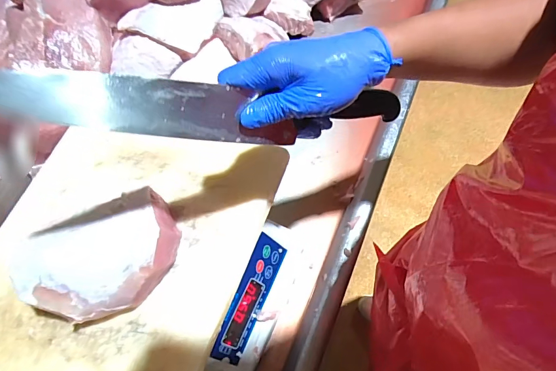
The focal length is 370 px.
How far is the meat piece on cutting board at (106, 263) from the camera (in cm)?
39.0
